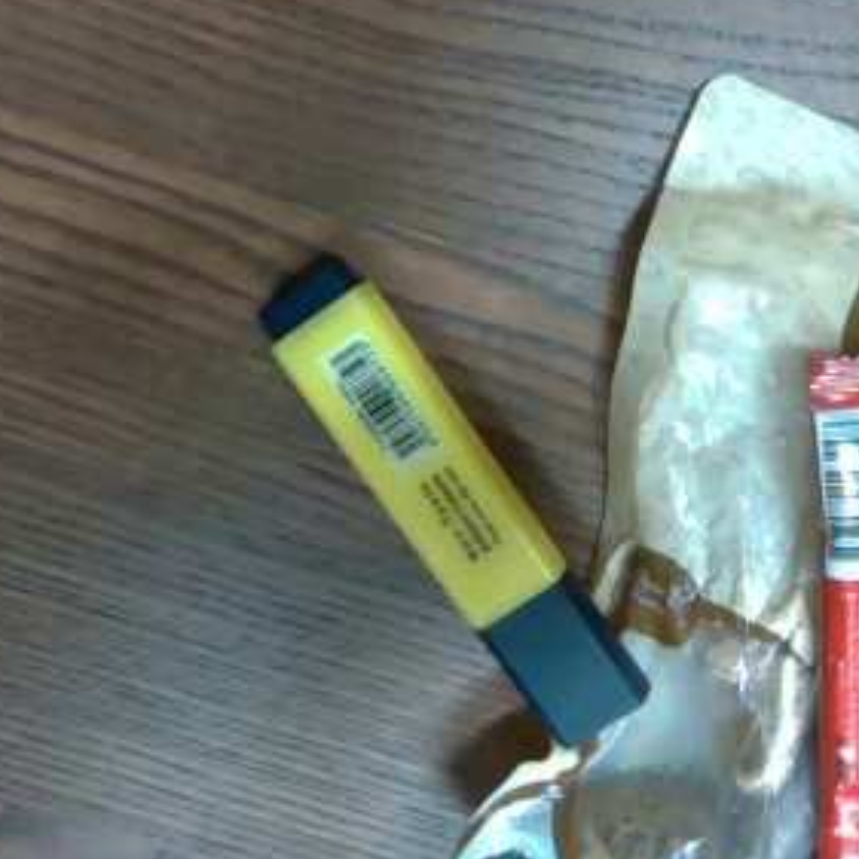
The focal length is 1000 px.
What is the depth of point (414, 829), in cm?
24.6
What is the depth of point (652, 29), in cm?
21.0
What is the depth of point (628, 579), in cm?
22.1
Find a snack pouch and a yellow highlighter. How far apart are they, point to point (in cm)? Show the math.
Snack pouch: pixel (829, 249), depth ≈ 20.5 cm
Yellow highlighter: pixel (346, 350), depth ≈ 20.6 cm
Difference in the image plane ≈ 10.2 cm
Depth difference = 20.6 − 20.5 = 0.1 cm
Total distance = √(difference in the image plane² + depth difference²) = √(10.2² + 0.1²) = 10.2 cm
